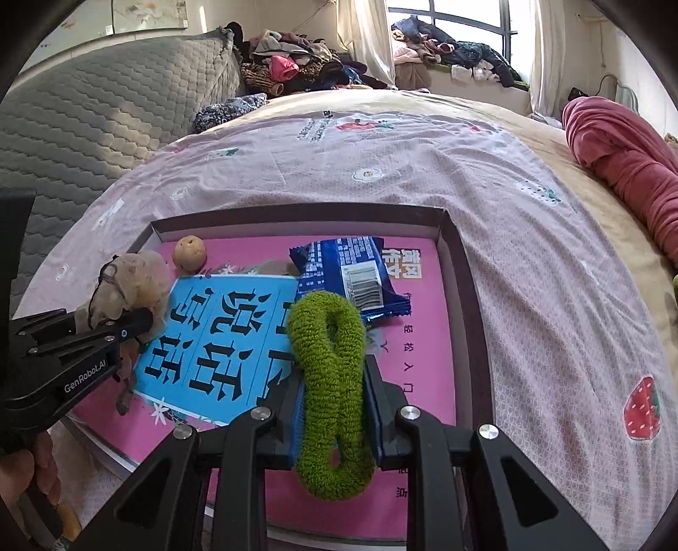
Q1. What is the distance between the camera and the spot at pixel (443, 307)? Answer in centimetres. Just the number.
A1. 16.2

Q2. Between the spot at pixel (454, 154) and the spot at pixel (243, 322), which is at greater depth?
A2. spot at pixel (454, 154)

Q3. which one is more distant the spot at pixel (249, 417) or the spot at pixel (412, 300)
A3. spot at pixel (412, 300)

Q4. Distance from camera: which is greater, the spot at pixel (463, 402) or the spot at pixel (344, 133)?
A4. spot at pixel (344, 133)

